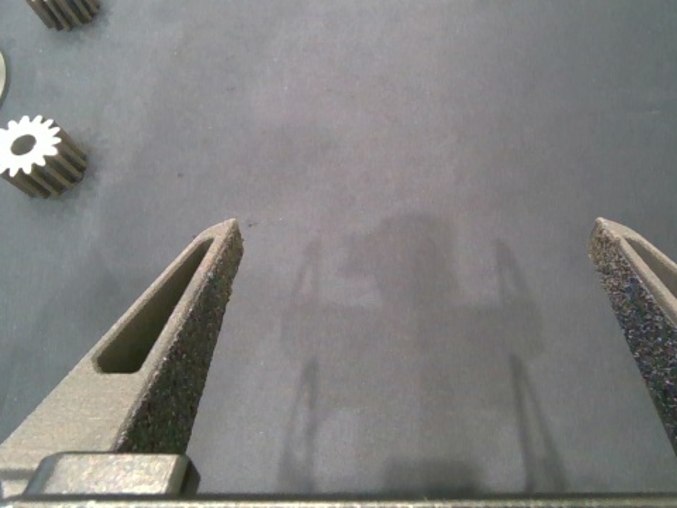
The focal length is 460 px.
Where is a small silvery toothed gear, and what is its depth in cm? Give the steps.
Pixel: (35, 155)
Endpoints: (11, 182), (62, 131)
Span in the image = sqrt((62 - 11)^2 + (182 - 131)^2) = 72 px
True span: about 4.0 cm
Depth = focal length * true span / span in the image = 460 * 4.0 / 72 = 25.6 cm
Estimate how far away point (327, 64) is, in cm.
30.5
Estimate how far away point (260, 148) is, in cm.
28.0
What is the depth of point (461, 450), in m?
0.209
